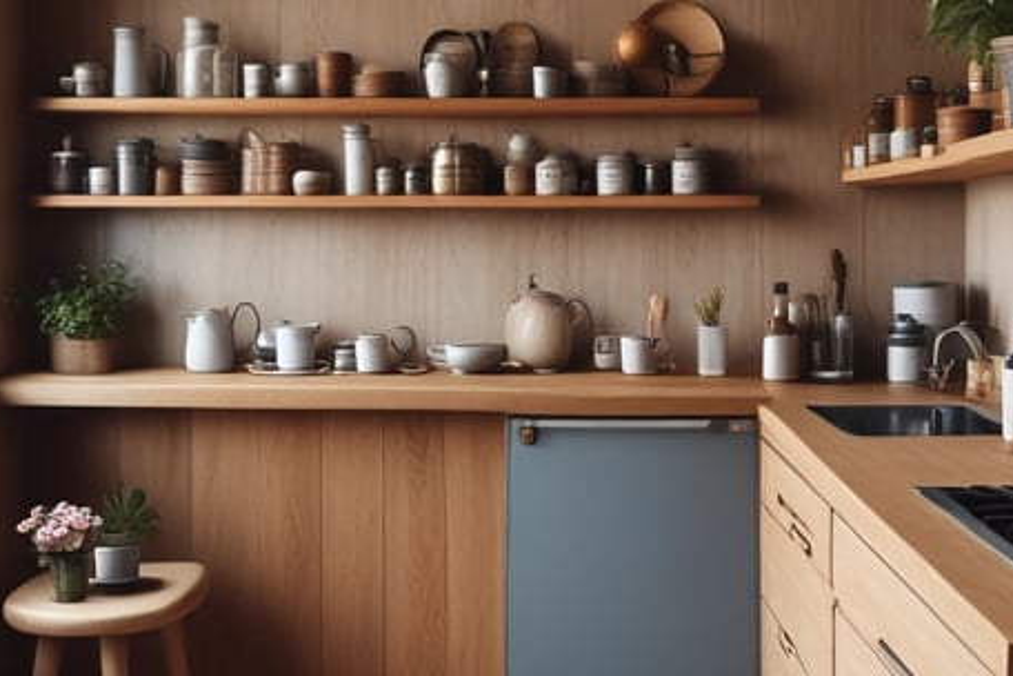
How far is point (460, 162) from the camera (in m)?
4.527
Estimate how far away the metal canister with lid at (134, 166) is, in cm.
460.2
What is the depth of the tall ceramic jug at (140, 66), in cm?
458.6
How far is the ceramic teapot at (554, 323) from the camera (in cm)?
449.6
